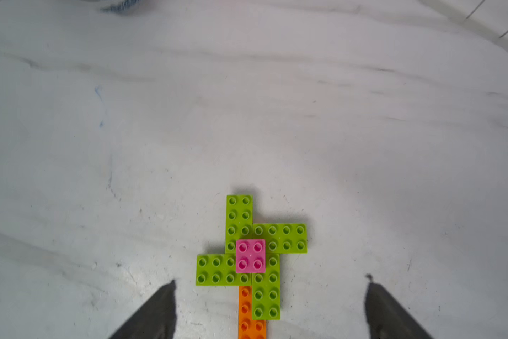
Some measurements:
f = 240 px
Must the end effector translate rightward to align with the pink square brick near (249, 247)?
nope

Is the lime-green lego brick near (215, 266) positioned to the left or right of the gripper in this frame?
Left, judging by the image.

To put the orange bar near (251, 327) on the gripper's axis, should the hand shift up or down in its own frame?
Shift down.

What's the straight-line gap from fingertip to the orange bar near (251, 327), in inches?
Estimated at 8.4 inches.

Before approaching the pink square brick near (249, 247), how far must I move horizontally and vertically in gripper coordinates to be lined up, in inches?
You'd move 1.2 inches left and 4.2 inches down.

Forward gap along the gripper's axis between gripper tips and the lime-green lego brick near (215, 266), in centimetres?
Roughly 13.2 centimetres.

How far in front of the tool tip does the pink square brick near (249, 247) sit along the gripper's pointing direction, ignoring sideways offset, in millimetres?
Estimated 133 millimetres.

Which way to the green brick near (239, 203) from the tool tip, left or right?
Left, judging by the image.

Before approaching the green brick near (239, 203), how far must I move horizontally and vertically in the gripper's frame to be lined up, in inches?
You'd move 1.8 inches left and 3.2 inches down.

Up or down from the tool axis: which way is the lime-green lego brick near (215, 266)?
Shift down.

